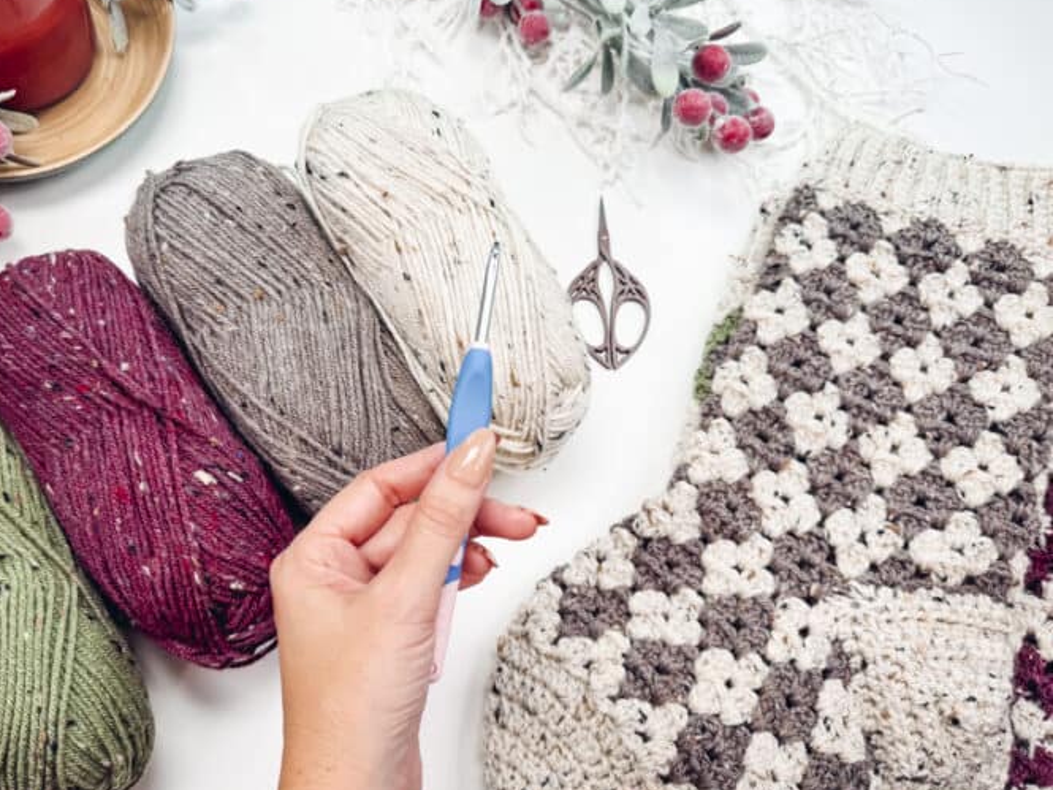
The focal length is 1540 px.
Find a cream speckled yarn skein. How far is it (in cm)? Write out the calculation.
Pixel: (440, 255)
Edges: (339, 103), (564, 439)
Apparent span = sqrt((564 - 339)^2 + (439 - 103)^2) = 404 px
Actual span ≈ 18.3 cm
Depth = focal length * actual span / apparent span = 1540 * 18.3 / 404 = 69.8 cm
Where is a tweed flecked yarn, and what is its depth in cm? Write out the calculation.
Pixel: (132, 453)
Edges: (18, 263), (255, 656)
Apparent span = sqrt((255 - 18)^2 + (656 - 263)^2) = 459 px
Actual span ≈ 20.0 cm
Depth = focal length * actual span / apparent span = 1540 * 20.0 / 459 = 67.1 cm
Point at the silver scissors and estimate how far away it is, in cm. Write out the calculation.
Pixel: (615, 300)
Edges: (600, 198), (619, 368)
Apparent span = sqrt((619 - 600)^2 + (368 - 198)^2) = 171 px
Actual span ≈ 8.6 cm
Depth = focal length * actual span / apparent span = 1540 * 8.6 / 171 = 77.5 cm
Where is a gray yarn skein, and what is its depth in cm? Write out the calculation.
Pixel: (274, 322)
Edges: (170, 170), (372, 464)
Apparent span = sqrt((372 - 170)^2 + (464 - 170)^2) = 357 px
Actual span ≈ 16.2 cm
Depth = focal length * actual span / apparent span = 1540 * 16.2 / 357 = 69.9 cm
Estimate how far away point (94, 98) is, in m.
0.788
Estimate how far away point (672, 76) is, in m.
0.762
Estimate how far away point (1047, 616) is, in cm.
71.2
